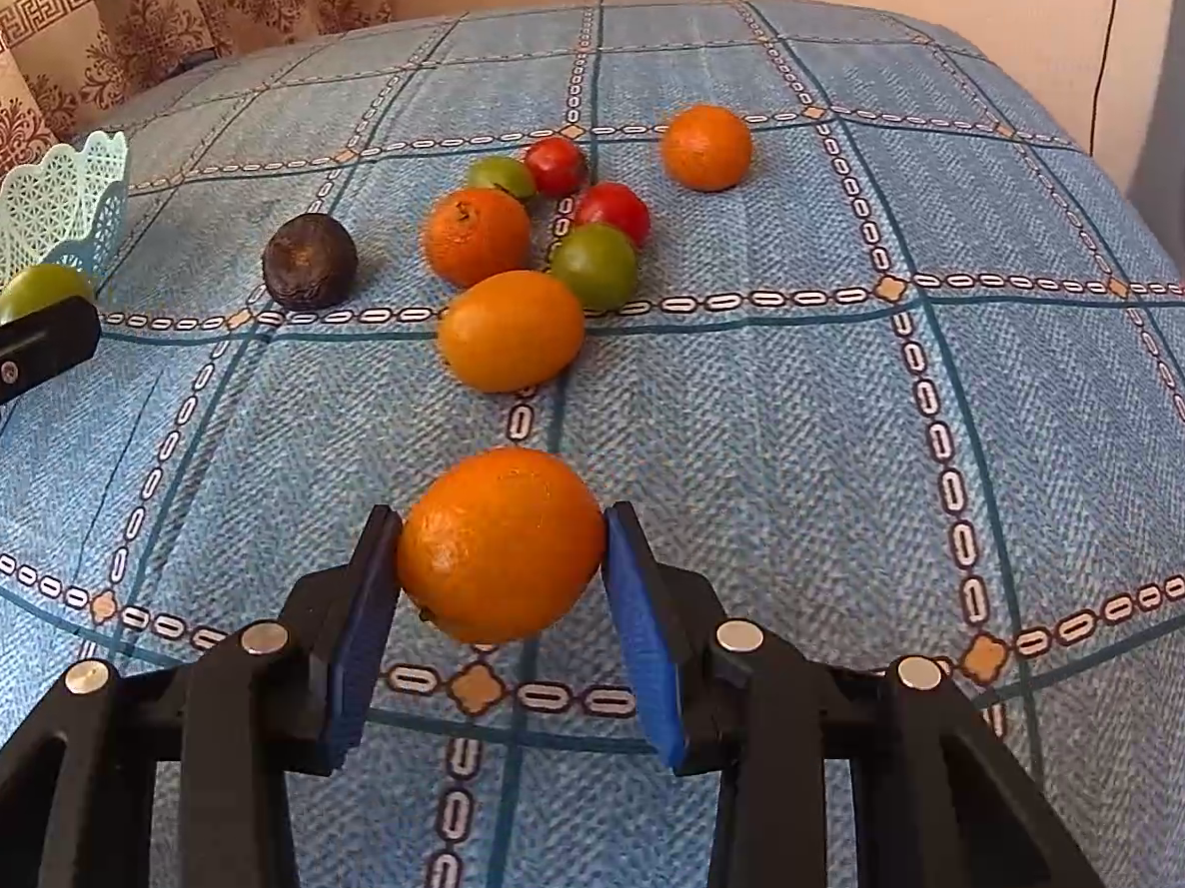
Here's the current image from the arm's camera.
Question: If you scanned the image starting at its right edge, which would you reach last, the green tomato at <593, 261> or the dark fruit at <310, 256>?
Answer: the dark fruit

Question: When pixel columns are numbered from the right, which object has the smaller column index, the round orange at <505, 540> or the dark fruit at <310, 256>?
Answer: the round orange

